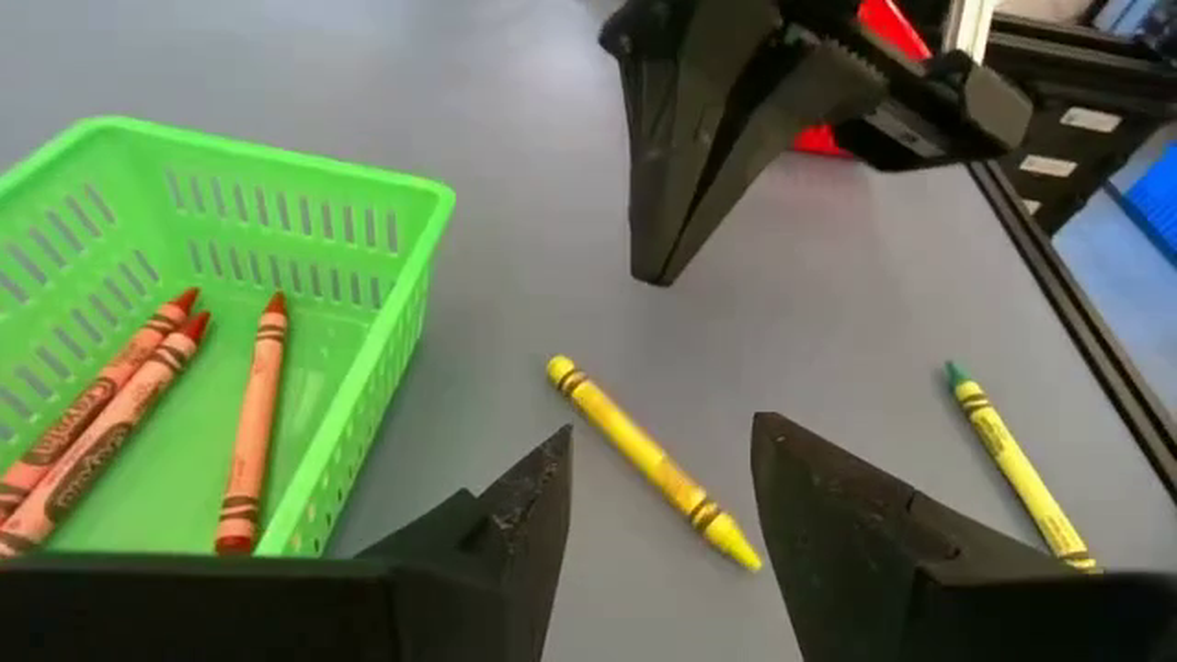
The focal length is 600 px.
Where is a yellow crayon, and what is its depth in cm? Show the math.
Pixel: (712, 523)
Opposite edges: (551, 360), (759, 568)
Apparent size = sqrt((759 - 551)^2 + (568 - 360)^2) = 294 px
Physical size ≈ 9.3 cm
Distance from the camera = focal length * physical size / apparent size = 600 * 9.3 / 294 = 19.0 cm
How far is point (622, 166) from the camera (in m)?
0.300
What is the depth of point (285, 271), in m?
0.199
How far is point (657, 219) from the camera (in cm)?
16.5
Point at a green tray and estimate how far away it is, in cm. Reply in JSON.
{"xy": [153, 210], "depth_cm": 18.5}
